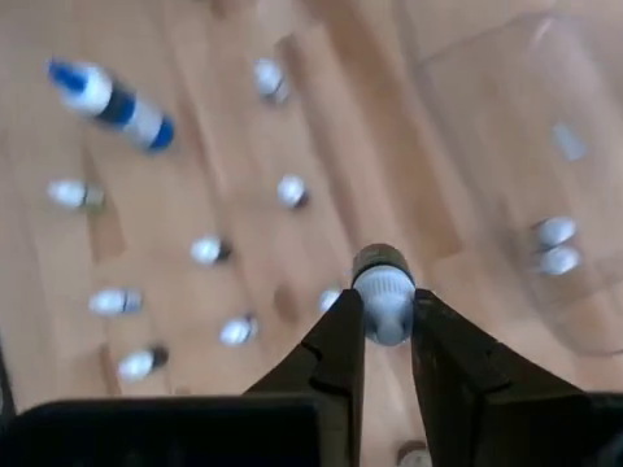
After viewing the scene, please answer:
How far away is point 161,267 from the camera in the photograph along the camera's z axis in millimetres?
368

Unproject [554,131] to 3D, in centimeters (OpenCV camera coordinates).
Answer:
(19.6, -8.2, 32.2)

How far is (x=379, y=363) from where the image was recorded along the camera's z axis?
32.7cm

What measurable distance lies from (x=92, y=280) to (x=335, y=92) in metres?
0.26

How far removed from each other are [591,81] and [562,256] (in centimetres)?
15.7

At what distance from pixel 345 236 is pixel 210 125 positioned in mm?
153

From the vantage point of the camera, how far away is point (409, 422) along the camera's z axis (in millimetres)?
318

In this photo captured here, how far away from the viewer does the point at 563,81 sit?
1.066 feet

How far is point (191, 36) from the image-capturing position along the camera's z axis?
0.39m

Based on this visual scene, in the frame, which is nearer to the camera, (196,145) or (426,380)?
(426,380)

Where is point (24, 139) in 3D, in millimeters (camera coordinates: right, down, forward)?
(-259, -85, 404)

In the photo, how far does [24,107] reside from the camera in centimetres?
40.8

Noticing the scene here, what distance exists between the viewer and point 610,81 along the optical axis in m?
0.32

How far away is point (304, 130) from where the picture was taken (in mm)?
359

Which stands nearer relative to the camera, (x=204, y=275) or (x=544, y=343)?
(x=544, y=343)

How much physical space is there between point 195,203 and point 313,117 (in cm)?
12.4

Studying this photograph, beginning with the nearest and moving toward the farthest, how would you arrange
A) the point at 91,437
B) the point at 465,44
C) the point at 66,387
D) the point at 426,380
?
the point at 91,437, the point at 426,380, the point at 465,44, the point at 66,387
